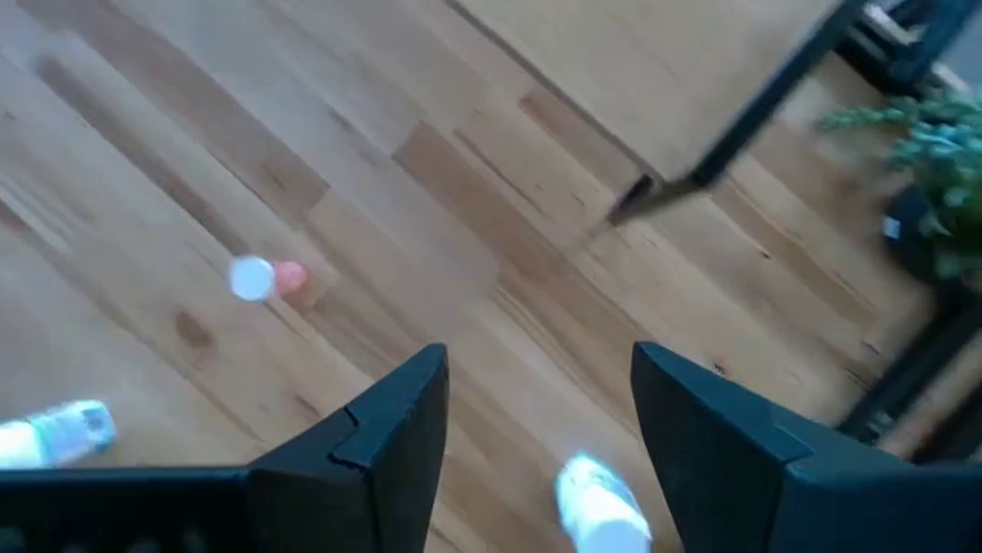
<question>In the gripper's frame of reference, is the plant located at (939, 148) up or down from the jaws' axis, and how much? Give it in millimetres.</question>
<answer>up by 24 mm</answer>
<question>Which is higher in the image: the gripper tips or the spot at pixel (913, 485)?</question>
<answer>the gripper tips</answer>
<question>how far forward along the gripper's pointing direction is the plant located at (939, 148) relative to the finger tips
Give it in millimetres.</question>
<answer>219 mm</answer>
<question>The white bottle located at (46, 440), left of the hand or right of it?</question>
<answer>left</answer>
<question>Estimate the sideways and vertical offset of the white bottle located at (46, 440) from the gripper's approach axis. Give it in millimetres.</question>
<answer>left by 304 mm, then down by 153 mm</answer>
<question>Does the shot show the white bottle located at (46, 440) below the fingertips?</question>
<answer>yes</answer>
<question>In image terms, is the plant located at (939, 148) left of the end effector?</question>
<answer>no</answer>
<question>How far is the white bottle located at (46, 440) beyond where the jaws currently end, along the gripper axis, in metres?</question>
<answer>0.165 m</answer>
